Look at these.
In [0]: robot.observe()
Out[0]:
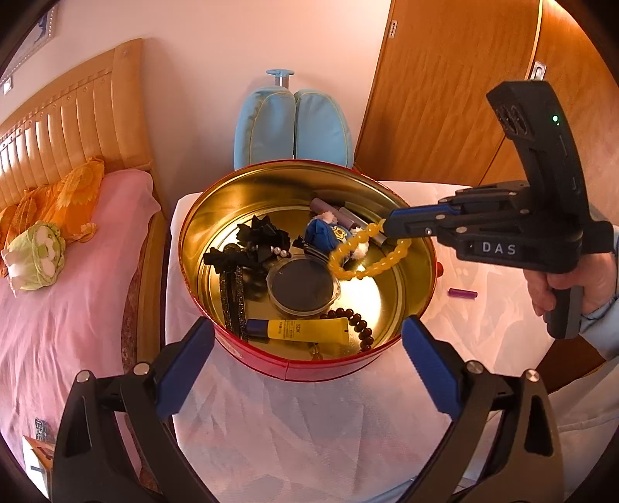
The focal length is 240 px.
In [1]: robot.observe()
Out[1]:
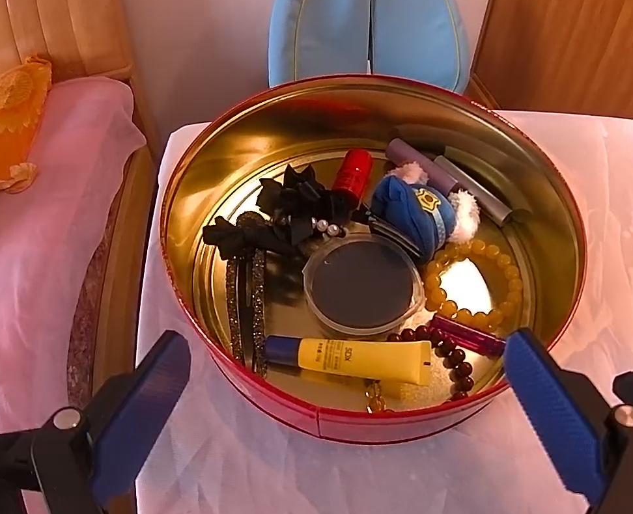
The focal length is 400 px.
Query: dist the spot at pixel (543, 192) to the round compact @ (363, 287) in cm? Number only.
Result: 15.2
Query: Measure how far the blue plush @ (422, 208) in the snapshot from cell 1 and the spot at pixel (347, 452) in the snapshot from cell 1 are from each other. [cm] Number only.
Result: 16.7
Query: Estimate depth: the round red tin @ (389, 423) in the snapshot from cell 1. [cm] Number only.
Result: 16.0
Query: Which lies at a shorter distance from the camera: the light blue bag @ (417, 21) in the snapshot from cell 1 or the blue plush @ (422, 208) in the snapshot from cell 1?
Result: blue plush
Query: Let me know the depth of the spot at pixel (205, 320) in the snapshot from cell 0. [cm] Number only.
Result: 10.4
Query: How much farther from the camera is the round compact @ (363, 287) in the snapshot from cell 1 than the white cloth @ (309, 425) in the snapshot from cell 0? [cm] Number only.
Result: 7.0
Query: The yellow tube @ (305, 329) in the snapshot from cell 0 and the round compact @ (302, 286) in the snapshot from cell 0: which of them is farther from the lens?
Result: round compact
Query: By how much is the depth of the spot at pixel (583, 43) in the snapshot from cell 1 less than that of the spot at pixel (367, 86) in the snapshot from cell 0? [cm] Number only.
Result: 30.6
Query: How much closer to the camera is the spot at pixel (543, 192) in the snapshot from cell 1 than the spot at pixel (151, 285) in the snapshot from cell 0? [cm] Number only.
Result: 53.1
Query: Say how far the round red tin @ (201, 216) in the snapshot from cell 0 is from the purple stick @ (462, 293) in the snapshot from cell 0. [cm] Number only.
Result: 38.4
